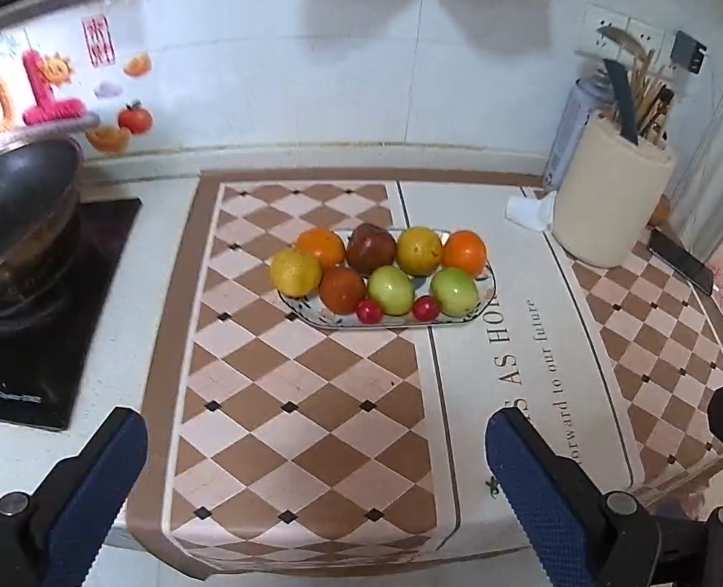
(1) Which object lies further away from the lens, the spot at pixel [638, 360] or the spot at pixel [244, 123]?
A. the spot at pixel [244, 123] B. the spot at pixel [638, 360]
Solution: A
(2) Which object lies further away from the lens, the spot at pixel [209, 518] or the spot at pixel [540, 30]?
A. the spot at pixel [540, 30] B. the spot at pixel [209, 518]
Solution: A
(3) What's the camera depth reading for the spot at pixel [553, 52]?
A. 242.4 cm B. 118.7 cm C. 58.1 cm D. 28.4 cm
Solution: C
(4) Please determine how far apart the spot at pixel [638, 360] and the spot at pixel [364, 346] are.
A. 38.7 cm B. 69.2 cm
Solution: A
(5) Is the spot at pixel [364, 346] at less than 100 cm from the camera?
A. No B. Yes
Solution: B
(6) depth of the spot at pixel [359, 352]
A. 205.0 cm B. 50.6 cm C. 101.9 cm D. 412.7 cm
Solution: B
